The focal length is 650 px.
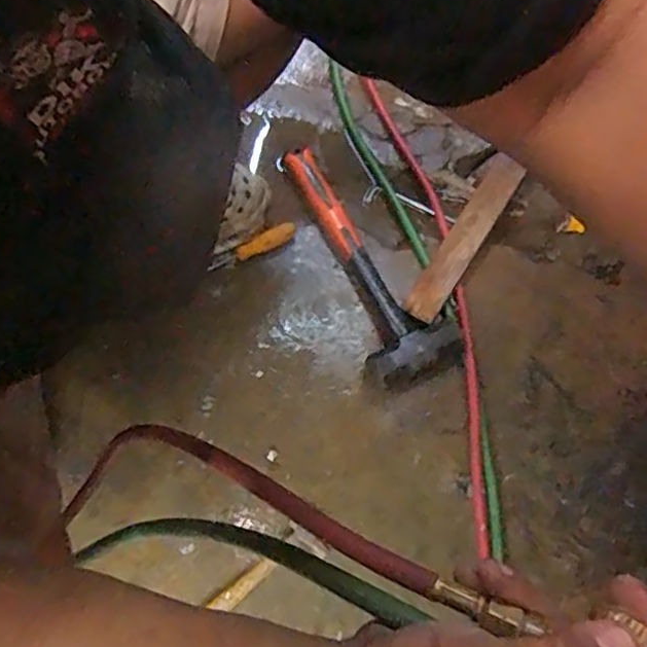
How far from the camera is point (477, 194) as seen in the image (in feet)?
3.083

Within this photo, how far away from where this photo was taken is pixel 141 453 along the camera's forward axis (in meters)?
0.777

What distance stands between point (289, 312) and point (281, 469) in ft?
0.684

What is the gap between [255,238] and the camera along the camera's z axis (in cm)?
86.9

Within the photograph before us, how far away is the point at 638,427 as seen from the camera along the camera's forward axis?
85.0 centimetres

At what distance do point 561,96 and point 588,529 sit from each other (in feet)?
2.221

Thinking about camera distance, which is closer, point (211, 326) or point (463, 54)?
point (463, 54)

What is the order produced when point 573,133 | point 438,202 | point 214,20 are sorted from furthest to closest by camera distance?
point 438,202
point 214,20
point 573,133

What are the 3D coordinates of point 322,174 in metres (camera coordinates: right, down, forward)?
(-0.002, -0.214, 0.934)

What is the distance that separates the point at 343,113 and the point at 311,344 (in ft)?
1.203

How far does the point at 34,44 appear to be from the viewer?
23.2cm

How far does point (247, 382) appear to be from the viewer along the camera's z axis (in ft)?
2.701

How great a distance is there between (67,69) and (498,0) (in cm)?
16.8

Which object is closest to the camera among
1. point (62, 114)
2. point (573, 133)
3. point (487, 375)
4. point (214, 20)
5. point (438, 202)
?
point (573, 133)

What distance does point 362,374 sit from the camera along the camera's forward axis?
83.3 cm

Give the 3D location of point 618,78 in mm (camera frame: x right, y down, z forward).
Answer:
(102, -85, 229)

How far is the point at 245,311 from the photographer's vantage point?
2.821 ft

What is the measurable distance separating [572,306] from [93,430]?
0.648m

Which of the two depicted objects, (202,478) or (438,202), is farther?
(438,202)

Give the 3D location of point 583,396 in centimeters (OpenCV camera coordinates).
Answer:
(33.9, 9.5, 86.1)

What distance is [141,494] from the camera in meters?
0.753

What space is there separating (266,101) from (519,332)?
0.499 meters

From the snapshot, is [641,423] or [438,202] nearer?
[641,423]
